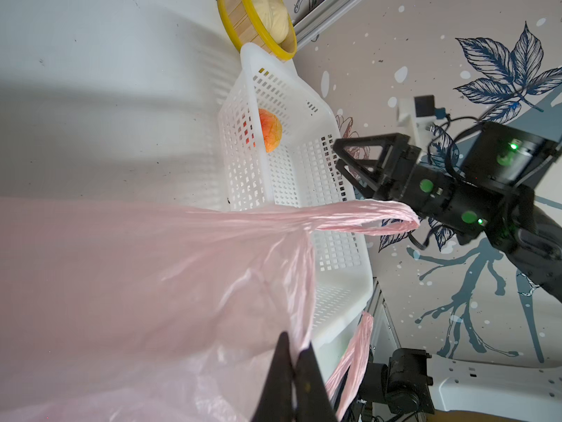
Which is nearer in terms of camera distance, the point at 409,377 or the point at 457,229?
the point at 457,229

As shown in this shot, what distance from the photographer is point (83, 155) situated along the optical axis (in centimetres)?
22.0

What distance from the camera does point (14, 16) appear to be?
0.674 ft

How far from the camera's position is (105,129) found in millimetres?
240

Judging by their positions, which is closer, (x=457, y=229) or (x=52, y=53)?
(x=52, y=53)

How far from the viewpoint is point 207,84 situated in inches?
14.39

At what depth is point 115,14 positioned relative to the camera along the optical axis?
0.899ft

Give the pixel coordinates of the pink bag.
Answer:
(118, 273)

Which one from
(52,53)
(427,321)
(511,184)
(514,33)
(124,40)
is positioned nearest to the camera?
(52,53)

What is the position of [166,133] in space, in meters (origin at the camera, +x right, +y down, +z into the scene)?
(-0.138, -0.088, 0.291)

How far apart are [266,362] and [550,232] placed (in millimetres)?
310

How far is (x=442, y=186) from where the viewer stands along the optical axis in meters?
0.28

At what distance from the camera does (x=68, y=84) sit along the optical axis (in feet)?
0.73

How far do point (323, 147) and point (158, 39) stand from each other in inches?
11.88

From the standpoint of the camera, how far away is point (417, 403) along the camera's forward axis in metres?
0.38

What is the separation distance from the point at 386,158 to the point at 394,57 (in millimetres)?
465

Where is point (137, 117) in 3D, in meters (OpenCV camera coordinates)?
(-0.159, -0.097, 0.267)

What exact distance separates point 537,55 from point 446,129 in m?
0.19
